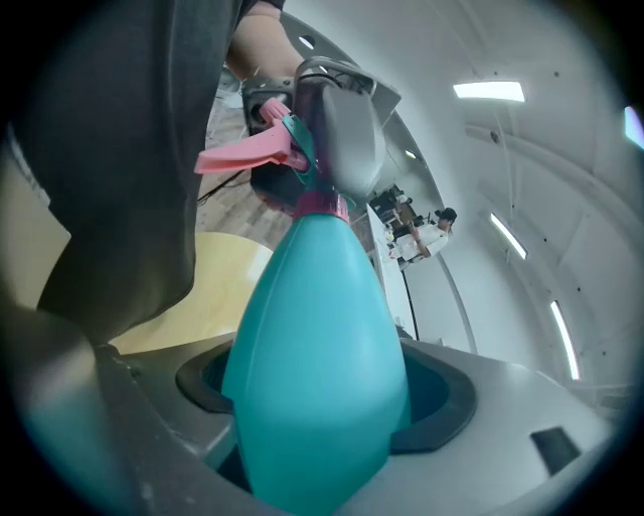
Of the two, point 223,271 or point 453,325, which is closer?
point 223,271

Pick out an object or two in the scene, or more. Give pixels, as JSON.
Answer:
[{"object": "spray bottle", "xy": [316, 343]}]

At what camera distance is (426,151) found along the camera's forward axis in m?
2.892

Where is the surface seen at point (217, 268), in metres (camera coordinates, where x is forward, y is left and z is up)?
(0.387, 0.291, -0.035)

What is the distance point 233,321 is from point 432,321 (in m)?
4.828

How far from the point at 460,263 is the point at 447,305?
136.7cm

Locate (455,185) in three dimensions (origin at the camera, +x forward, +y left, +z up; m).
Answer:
(3.187, -3.742, 1.948)

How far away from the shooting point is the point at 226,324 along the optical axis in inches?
13.47

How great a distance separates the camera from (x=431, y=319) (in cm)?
351.8

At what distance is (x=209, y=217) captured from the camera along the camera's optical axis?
1183 millimetres

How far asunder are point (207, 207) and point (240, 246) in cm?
115.2

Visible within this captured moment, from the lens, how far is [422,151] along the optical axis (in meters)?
2.932

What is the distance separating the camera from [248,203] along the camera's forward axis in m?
1.601

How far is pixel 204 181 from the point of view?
1.290 meters

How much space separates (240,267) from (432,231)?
224.1 centimetres

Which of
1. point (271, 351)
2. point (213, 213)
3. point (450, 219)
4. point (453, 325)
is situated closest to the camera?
point (271, 351)

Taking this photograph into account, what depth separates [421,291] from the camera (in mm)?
4168

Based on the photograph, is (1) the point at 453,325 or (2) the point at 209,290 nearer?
(2) the point at 209,290
